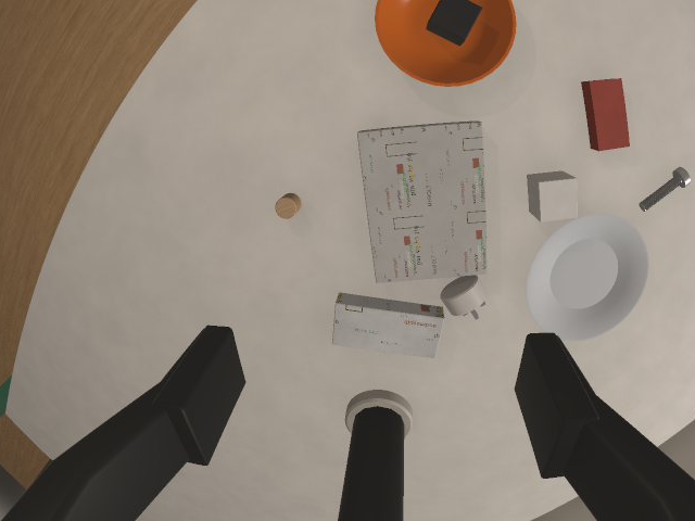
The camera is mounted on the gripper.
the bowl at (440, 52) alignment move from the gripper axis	4.3 cm right, 12.3 cm up
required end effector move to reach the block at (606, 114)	20.9 cm right, 7.7 cm up, 26.7 cm forward
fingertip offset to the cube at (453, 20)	5.0 cm right, 14.9 cm up, 25.1 cm forward
